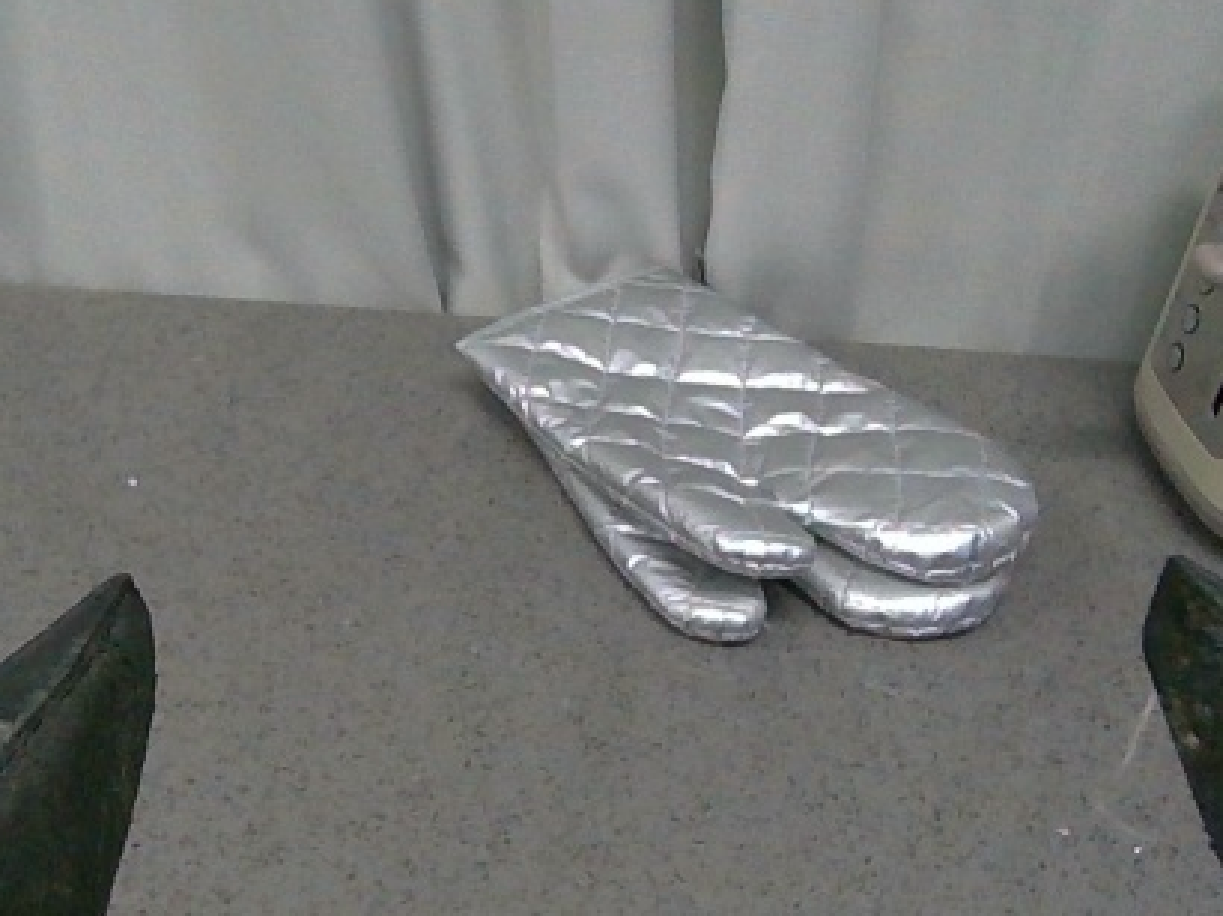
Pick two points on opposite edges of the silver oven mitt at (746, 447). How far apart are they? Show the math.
Real size ≈ 27.1 cm
Endpoints: (507, 320), (992, 578)
Size in the image = √((992 − 507)² + (578 − 320)²) = 549 px
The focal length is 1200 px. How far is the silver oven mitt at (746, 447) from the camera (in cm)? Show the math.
Depth = focal length × real size ÷ size in the image = 1200 × 27.1 ÷ 549 = 59.2 cm
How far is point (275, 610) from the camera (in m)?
0.502
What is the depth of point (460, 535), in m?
0.549
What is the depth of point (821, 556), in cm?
50.1
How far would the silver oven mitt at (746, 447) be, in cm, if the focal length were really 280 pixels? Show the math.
Depth = focal length × real size ÷ size in the image = 280 × 27.1 ÷ 549 = 13.8 cm
